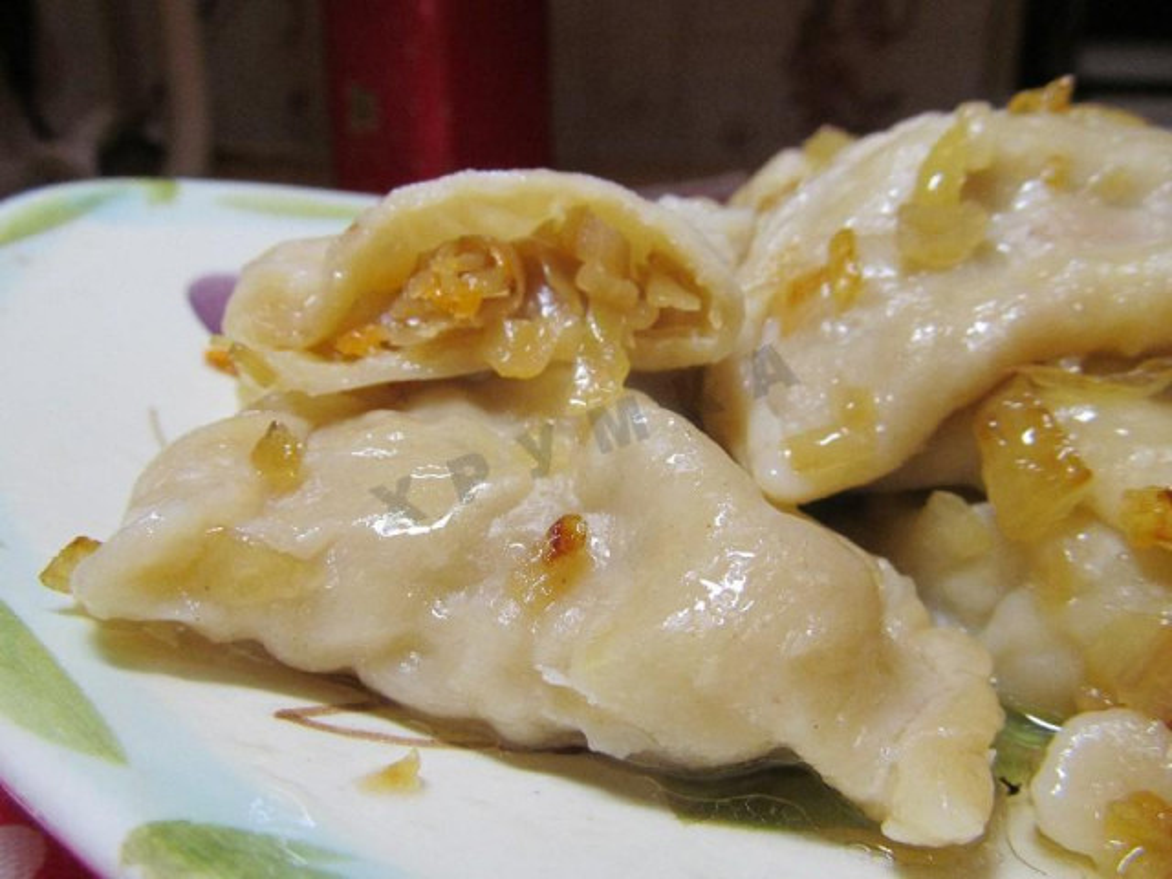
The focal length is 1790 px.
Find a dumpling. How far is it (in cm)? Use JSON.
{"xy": [563, 594], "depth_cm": 17.5}
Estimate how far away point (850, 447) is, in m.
0.194
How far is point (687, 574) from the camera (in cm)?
17.0
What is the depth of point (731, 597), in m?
0.168
